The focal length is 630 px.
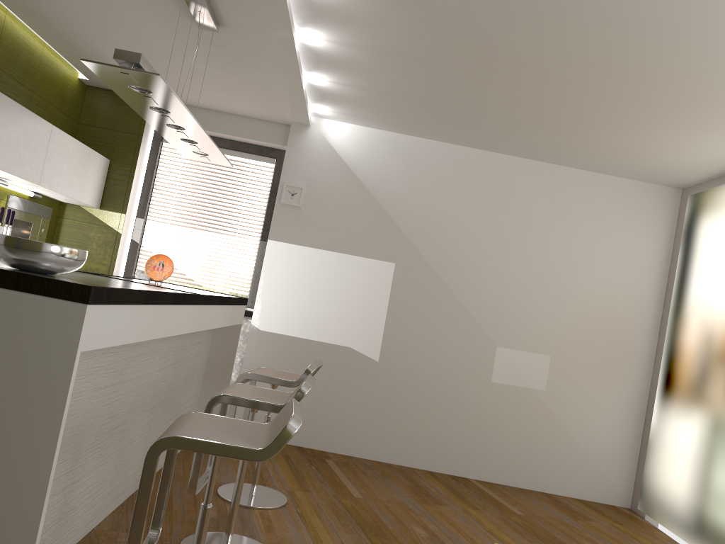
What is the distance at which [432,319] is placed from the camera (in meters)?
5.30

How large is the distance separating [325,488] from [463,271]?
7.06 feet

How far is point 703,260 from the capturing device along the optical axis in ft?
15.9

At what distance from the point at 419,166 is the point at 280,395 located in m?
2.95

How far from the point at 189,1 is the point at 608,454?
4645 mm

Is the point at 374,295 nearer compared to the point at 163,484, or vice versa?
the point at 163,484

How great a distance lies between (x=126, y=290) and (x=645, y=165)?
4262 millimetres

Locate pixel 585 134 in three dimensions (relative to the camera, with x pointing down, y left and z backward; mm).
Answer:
(-991, -1607, -4516)

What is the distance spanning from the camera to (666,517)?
4.68 meters

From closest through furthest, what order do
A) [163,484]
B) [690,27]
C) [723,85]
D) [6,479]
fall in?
1. [6,479]
2. [163,484]
3. [690,27]
4. [723,85]

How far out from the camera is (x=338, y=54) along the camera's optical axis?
394 cm

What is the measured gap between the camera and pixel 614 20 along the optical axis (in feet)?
9.56

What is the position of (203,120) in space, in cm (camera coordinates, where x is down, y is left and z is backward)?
(-132, 138, -545)

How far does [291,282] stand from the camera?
17.3 ft

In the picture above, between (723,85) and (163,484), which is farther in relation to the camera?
(723,85)

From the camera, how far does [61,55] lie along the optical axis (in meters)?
4.74

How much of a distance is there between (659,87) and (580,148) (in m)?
1.33

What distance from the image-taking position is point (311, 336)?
5.27m

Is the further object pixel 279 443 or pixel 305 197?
pixel 305 197

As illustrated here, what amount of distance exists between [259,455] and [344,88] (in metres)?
3.23

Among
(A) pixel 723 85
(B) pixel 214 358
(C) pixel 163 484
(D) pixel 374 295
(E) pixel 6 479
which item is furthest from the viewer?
(D) pixel 374 295

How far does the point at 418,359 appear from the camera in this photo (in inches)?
208

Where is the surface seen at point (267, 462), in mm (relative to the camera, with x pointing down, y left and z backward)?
(1378, 683, -4535)
